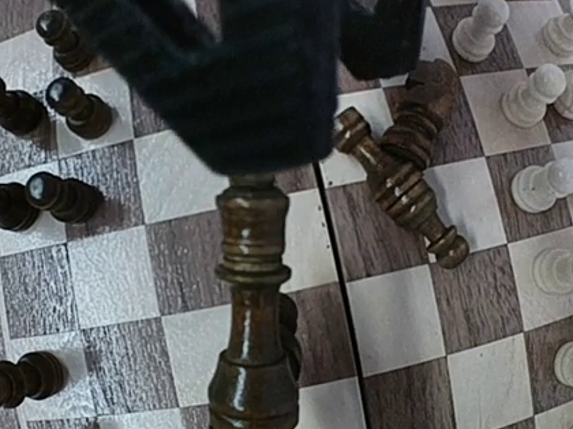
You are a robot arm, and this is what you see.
- sensor-to-point (116, 390) distance: 13.9cm.
- depth at point (318, 255): 14.5cm.
- viewer distance to point (400, 283): 14.4cm.
